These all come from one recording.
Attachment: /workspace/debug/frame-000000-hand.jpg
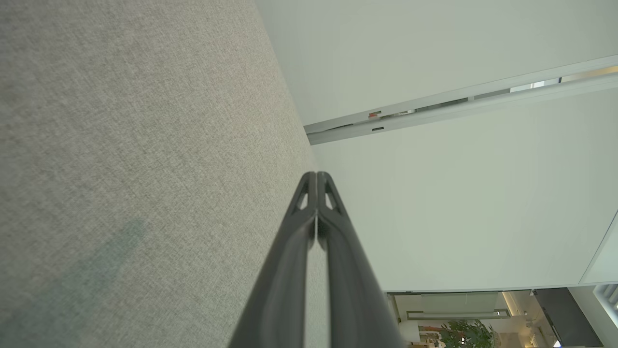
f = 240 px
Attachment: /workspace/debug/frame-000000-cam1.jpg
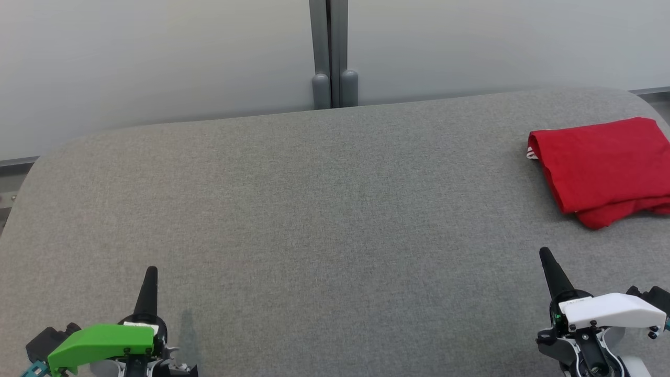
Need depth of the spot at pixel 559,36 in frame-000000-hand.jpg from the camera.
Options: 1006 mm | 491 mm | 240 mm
491 mm
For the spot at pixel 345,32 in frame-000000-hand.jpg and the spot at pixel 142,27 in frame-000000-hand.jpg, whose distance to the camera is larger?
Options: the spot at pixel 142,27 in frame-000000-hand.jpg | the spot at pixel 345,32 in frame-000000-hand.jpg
the spot at pixel 345,32 in frame-000000-hand.jpg
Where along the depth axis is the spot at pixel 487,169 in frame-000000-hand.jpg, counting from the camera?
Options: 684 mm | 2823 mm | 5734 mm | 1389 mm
684 mm
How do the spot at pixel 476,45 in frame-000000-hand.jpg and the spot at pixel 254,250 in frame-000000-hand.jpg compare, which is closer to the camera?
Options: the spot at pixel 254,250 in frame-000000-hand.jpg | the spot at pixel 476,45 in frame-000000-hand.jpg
the spot at pixel 254,250 in frame-000000-hand.jpg
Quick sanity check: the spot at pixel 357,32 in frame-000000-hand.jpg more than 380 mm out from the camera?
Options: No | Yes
Yes
